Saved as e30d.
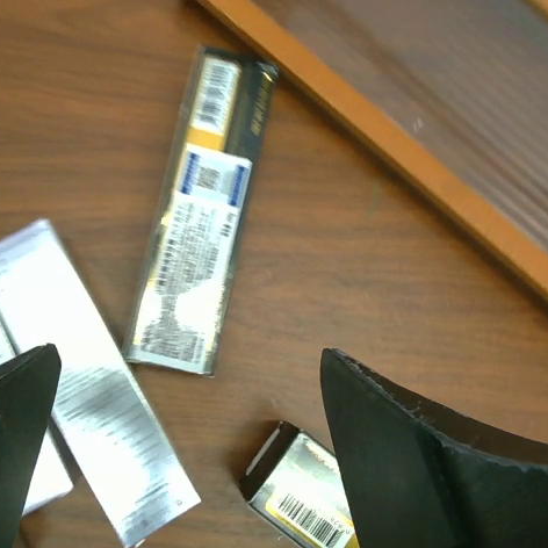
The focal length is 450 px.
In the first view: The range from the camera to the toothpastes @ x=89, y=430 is 0.23 meters.
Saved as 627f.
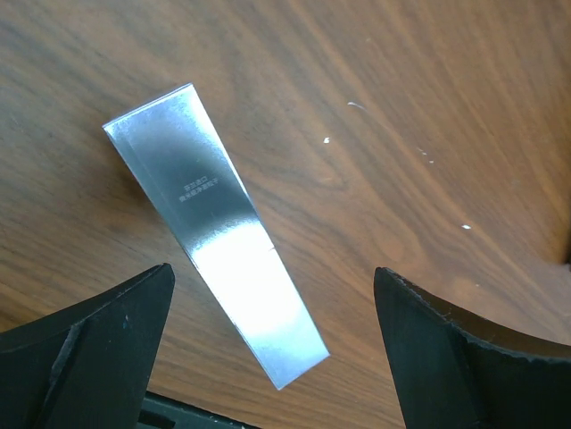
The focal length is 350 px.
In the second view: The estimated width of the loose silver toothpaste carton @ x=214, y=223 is 0.04 meters.
